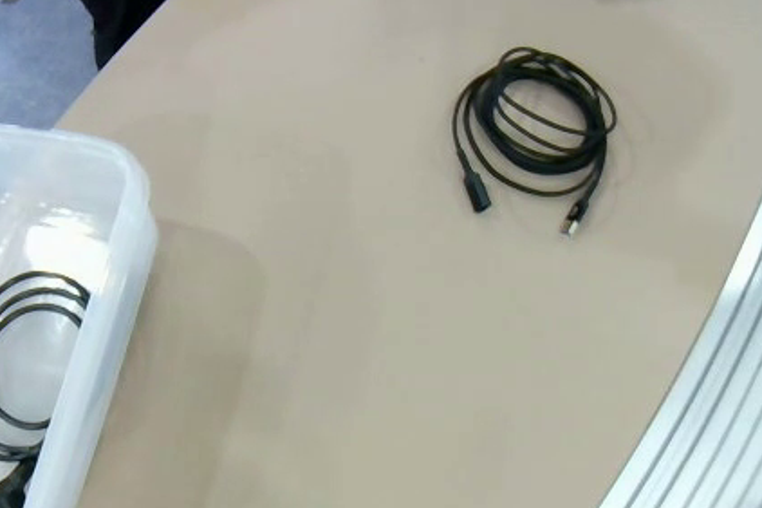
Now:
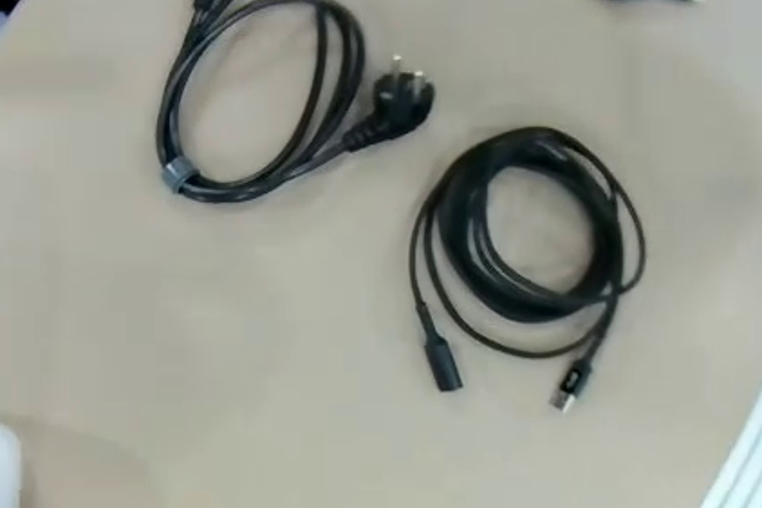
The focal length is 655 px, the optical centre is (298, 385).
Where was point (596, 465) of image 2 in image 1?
[601, 282]
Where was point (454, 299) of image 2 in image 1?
[485, 153]
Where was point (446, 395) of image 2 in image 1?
[478, 215]
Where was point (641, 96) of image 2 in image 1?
[619, 45]
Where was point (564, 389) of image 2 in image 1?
[569, 218]
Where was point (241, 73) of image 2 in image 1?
[344, 19]
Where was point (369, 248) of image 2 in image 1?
[426, 120]
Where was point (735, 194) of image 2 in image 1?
[697, 110]
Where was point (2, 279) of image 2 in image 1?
[166, 128]
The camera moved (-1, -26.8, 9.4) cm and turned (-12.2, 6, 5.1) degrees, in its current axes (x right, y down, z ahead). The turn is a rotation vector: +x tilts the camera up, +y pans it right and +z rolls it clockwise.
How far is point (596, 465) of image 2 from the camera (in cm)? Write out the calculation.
Match in image 1: (601, 282)
Lens distortion: too large to triangulate
Estimated depth ≈ 40.4 cm
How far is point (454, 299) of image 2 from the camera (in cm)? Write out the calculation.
Match in image 1: (485, 153)
Lens distortion: too large to triangulate
Estimated depth ≈ 39.5 cm
